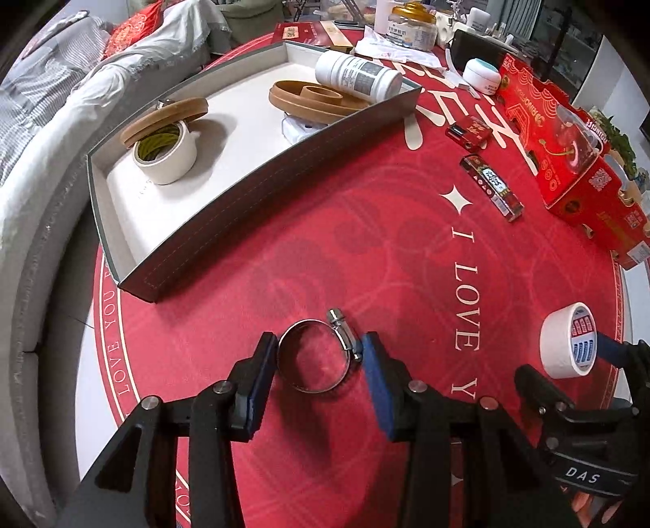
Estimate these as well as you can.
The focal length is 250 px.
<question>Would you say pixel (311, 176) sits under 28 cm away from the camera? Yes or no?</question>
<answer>yes</answer>
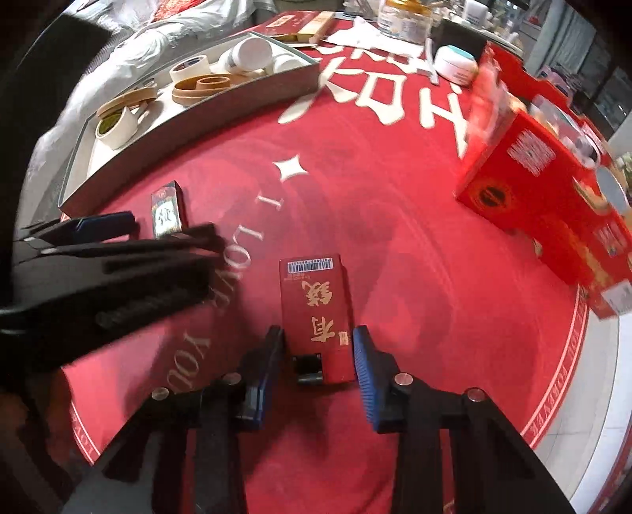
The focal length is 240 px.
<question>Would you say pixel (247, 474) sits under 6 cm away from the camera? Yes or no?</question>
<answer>no</answer>
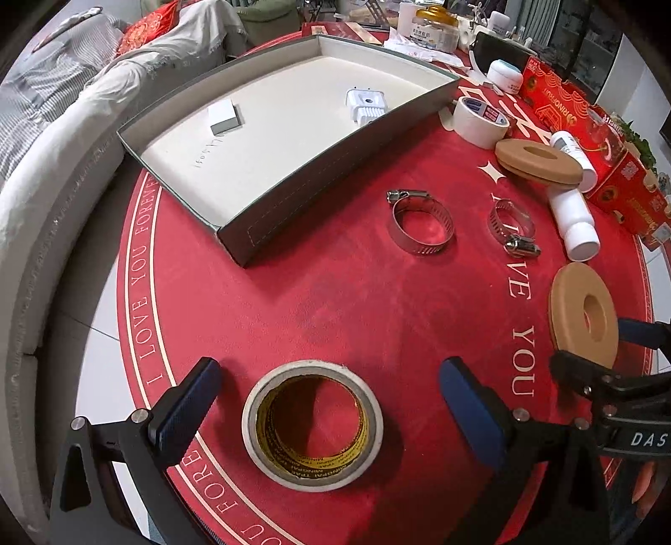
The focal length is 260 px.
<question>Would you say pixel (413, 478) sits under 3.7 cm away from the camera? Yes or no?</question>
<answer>no</answer>
